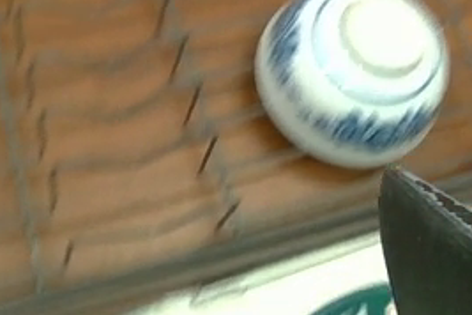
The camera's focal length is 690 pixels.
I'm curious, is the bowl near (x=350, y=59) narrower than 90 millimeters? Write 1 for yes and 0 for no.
0
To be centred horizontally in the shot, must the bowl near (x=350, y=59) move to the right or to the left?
left
